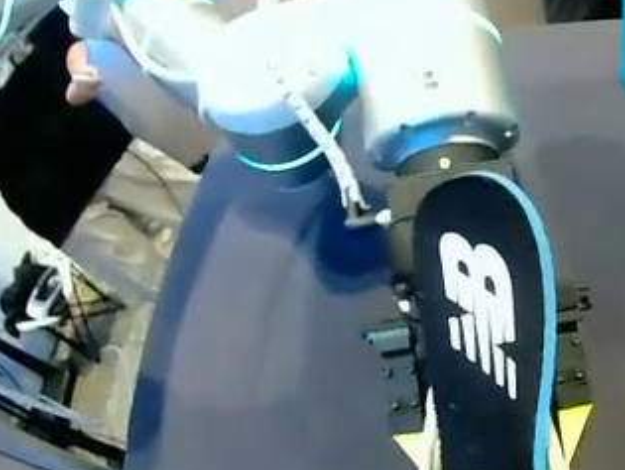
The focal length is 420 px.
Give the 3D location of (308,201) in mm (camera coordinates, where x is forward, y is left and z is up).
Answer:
(505, 6, 40)

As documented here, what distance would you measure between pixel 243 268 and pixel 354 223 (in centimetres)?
25.4

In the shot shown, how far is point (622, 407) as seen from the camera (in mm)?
202

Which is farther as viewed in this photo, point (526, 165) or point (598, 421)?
point (526, 165)

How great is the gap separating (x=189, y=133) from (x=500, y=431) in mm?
2454

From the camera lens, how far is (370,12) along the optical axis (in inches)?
9.80

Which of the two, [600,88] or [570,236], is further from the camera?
[600,88]

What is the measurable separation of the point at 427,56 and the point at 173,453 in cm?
41.1

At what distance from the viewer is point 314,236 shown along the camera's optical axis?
457 millimetres

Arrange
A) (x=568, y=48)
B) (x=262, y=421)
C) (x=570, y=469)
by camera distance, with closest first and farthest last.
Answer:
(x=570, y=469), (x=262, y=421), (x=568, y=48)

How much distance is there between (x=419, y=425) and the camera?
21.5 centimetres

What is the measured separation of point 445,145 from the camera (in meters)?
0.220

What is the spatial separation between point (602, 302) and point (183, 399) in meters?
0.413

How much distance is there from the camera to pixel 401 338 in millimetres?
232

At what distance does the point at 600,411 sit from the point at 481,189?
0.202 meters

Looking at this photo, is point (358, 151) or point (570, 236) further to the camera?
point (358, 151)

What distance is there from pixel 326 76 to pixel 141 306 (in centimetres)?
206.2

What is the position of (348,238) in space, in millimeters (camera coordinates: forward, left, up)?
(429, -37, -4)

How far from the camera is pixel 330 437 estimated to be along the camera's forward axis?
0.302 metres

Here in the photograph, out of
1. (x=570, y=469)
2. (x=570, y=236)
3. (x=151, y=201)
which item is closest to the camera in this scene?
(x=570, y=469)

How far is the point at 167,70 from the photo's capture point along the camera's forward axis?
1.241ft

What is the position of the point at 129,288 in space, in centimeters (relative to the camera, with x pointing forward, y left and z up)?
(121.6, 58.0, -12.5)

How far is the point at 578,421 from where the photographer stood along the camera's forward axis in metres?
0.180
